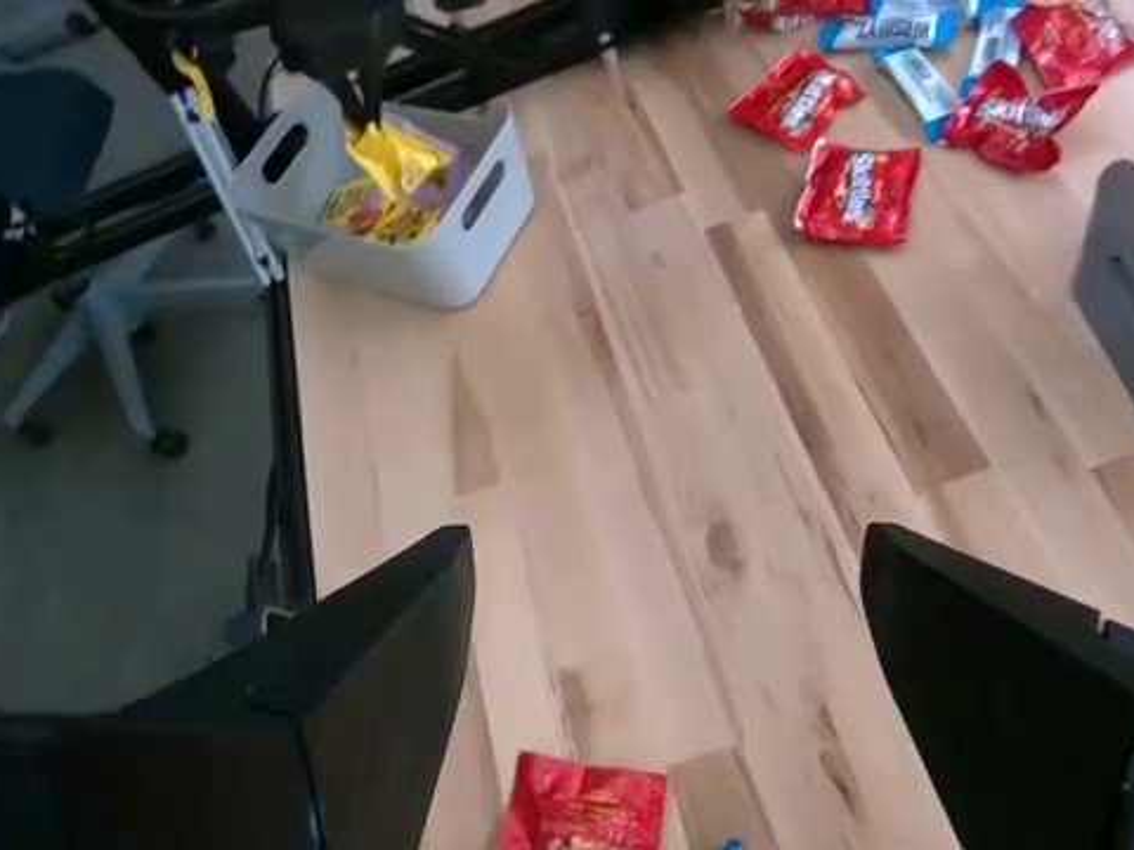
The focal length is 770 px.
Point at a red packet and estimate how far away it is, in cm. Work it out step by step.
Location: (587, 806)
Opposite edges: (511, 801), (665, 801)
Apparent size = 665 - 511 = 154 px
Physical size ≈ 8.0 cm
Distance from the camera = focal length · physical size / apparent size = 770 · 8.0 / 154 = 40.0 cm
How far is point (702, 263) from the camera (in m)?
0.527
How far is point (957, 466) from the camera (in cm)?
42.5
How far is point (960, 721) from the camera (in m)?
0.082
